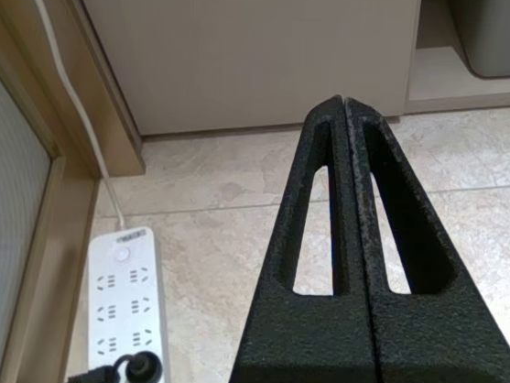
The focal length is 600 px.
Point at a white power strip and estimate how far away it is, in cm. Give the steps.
Pixel: (127, 317)
Endpoints: (89, 327), (164, 320)
Span in pixels = sqrt((164 - 89)^2 + (327 - 320)^2) = 75 px
Physical span: about 9.4 cm
Distance from the camera = focal length * physical span / span in pixels = 600 * 9.4 / 75 = 75.2 cm
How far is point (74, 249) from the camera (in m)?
0.811
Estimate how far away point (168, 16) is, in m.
0.743
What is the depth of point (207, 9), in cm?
73.9
